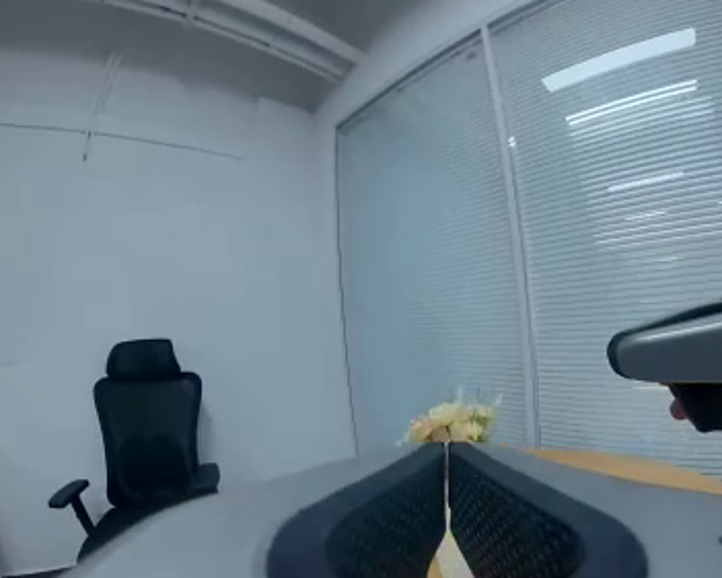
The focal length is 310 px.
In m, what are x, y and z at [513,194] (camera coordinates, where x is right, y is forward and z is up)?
(0.530, 0.990, 0.347)

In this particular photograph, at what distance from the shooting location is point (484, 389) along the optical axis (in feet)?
3.60

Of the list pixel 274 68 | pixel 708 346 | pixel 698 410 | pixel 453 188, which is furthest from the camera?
pixel 274 68

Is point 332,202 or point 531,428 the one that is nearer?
point 531,428

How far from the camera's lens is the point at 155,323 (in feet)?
5.01

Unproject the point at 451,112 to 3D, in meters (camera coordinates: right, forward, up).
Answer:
(0.367, 1.225, 0.792)

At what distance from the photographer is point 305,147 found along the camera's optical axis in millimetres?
2130

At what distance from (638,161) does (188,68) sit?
94.85 inches

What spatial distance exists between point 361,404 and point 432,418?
143.2cm

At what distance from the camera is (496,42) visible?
1.03 m

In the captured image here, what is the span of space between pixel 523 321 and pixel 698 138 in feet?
2.69

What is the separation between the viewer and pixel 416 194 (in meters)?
1.38

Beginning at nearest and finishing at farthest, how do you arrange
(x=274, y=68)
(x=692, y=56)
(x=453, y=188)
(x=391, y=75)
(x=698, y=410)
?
(x=698, y=410)
(x=692, y=56)
(x=453, y=188)
(x=391, y=75)
(x=274, y=68)

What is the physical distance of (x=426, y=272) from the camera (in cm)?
133.4

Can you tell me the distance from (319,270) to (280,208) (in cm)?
46.2

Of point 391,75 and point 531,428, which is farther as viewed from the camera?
point 391,75

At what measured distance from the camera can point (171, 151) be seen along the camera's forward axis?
5.358ft

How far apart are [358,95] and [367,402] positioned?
1827 millimetres

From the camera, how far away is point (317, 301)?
2.02 metres

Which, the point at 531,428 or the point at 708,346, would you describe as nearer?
the point at 708,346

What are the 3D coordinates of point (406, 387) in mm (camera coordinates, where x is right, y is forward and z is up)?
(204, 1442, -476)

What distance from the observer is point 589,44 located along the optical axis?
728 millimetres

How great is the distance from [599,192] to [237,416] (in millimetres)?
1967
